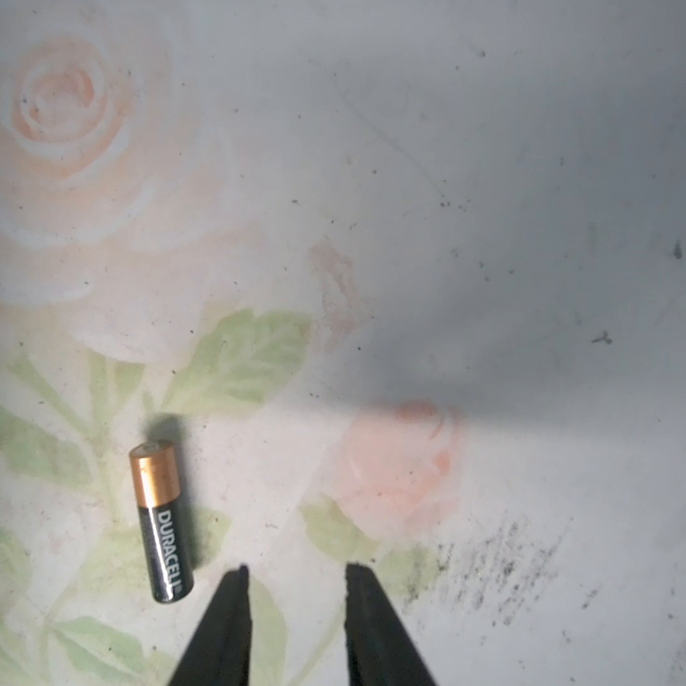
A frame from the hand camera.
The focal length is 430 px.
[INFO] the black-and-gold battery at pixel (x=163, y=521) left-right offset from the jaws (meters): 0.039 left
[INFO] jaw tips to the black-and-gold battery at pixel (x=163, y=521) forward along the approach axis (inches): 1.4
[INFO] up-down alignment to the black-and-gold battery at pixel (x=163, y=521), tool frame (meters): 0.022 down
